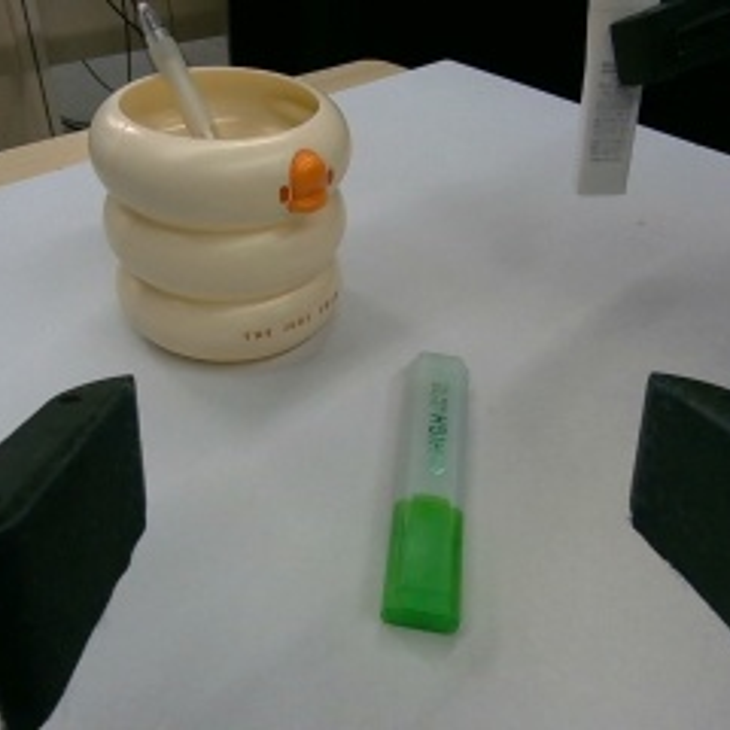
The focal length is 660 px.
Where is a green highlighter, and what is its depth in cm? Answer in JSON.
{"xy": [430, 485], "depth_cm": 23.2}
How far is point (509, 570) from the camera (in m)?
0.223
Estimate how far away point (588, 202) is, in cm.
43.4
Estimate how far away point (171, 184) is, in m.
0.233
